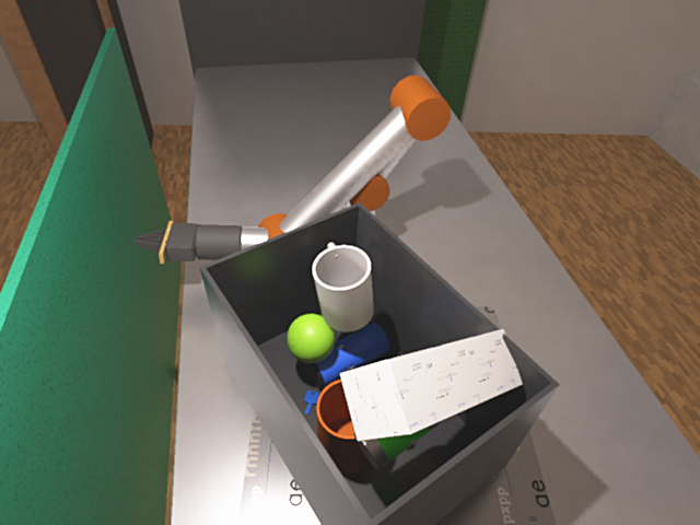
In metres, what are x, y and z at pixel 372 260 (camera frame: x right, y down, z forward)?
(0.036, -0.003, 0.769)

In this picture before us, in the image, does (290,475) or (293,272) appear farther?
(293,272)

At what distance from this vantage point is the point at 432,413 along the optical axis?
449 mm

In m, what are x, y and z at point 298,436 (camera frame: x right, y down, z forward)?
(-0.057, 0.190, 0.522)

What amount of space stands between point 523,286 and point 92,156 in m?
1.00

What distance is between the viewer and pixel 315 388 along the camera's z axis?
75.5 centimetres

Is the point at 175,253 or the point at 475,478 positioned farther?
the point at 175,253

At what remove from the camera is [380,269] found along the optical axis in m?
0.76

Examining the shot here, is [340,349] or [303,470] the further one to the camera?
[340,349]

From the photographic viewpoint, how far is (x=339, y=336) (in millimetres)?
828

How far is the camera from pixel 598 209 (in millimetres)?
2478

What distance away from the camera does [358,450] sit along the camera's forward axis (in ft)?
2.02

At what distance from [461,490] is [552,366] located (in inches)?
12.59

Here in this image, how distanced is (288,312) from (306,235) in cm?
15.7

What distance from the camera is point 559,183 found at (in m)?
2.63

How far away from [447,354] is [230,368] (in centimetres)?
40.4

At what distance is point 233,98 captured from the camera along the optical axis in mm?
1426
